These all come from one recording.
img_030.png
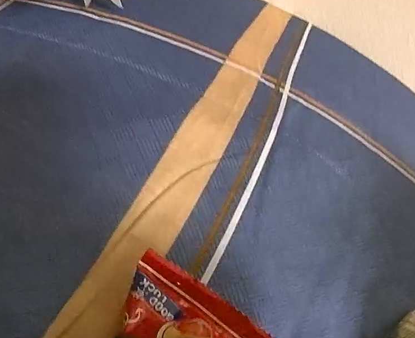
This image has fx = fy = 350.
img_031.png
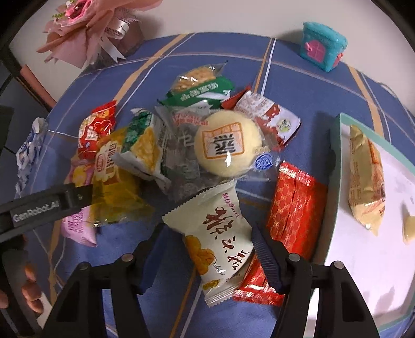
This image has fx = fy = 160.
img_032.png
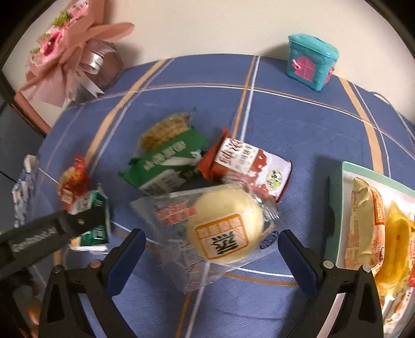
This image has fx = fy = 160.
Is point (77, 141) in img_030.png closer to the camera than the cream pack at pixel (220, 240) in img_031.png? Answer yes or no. no
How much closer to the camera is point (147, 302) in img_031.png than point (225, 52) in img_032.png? 6.3in
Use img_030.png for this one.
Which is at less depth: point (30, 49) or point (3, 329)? point (3, 329)
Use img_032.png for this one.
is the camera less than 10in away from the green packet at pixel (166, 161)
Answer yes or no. yes
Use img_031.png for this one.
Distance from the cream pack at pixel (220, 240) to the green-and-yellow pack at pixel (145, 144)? 3.6in
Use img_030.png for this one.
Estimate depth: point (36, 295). 4.6in
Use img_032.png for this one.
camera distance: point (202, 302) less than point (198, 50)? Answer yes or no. yes
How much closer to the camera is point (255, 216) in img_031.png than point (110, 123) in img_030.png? 1.8in
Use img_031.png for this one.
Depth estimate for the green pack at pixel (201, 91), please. 5.8in
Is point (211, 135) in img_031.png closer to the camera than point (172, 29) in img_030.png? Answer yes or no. yes
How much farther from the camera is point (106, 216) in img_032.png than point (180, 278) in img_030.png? 0.8in
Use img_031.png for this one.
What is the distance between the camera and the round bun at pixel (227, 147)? 4.3in
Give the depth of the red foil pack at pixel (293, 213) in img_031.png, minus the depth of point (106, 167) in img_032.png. -2.9in
